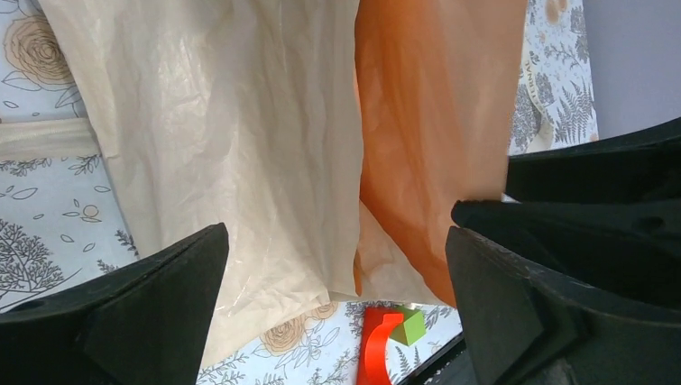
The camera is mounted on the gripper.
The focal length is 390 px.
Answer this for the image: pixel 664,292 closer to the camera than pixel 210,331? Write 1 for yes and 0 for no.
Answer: 1
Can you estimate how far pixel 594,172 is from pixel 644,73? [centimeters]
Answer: approximately 59.6 centimetres
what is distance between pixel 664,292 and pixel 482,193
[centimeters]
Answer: approximately 7.1 centimetres
